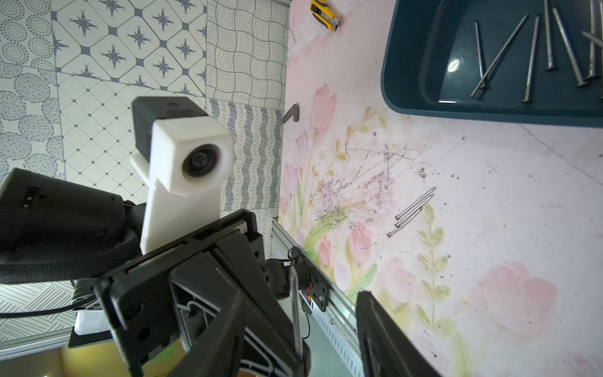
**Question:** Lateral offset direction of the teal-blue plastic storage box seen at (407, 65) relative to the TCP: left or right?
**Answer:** right

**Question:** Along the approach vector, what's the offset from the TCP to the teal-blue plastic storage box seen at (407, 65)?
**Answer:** 25.6 cm

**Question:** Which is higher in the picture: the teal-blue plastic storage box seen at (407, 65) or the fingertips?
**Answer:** the teal-blue plastic storage box seen at (407, 65)

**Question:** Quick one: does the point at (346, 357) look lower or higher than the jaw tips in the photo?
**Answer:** lower

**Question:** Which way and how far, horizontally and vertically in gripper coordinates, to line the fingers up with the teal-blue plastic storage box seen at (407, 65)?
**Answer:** right 14.2 cm, then up 9.4 cm

